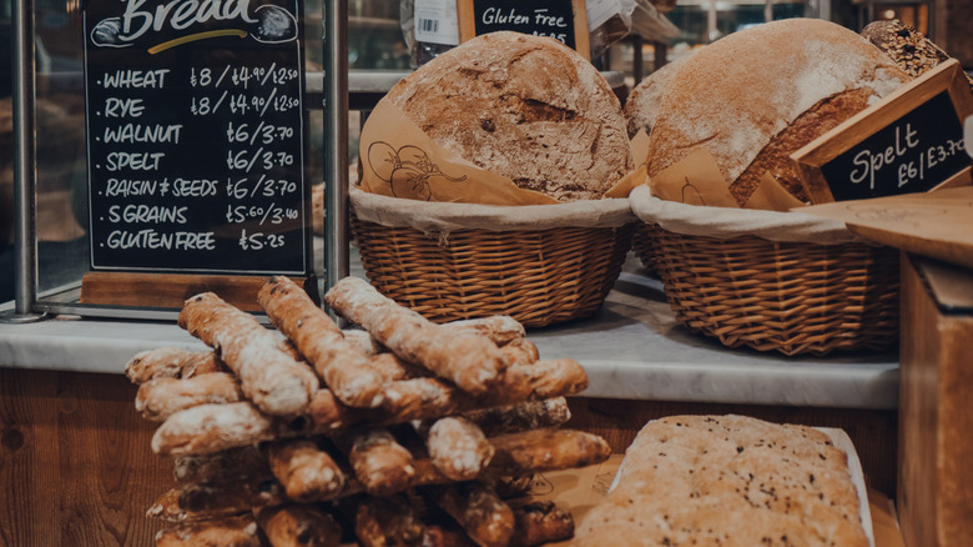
Query: For this photo, is the wicker basket @ (494, 269) or the crusty bread stick @ (419, 336) closer to the camera?
Result: The crusty bread stick, I think.
Query: In three-dimensional space, how far apart are the small chalkboard sign @ (895, 142) and the crusty bread stick @ (419, 336)? Round it.
Result: Somewhere around 67cm.
Query: Estimate the distance from the camera to the white cloth liner in basket @ (487, 215). Round it.
Result: The white cloth liner in basket @ (487, 215) sits about 177cm away.
Query: Does the small chalkboard sign @ (895, 142) fall at a range of less than 300cm from the camera? True or false?
Result: true
Query: Camera-to-brown paper wrapping @ (435, 167) range? Round it.
Result: Close to 183cm.
Query: What depth does the camera see the spot at (538, 206) at? Round it.
Result: I'd estimate 179cm.
Query: the depth at the floured bread crust @ (767, 96)? Round it.
Result: It's about 174cm away.
Query: Distance of the spot at (802, 305) from the lens? Round it.
Result: About 169cm from the camera.
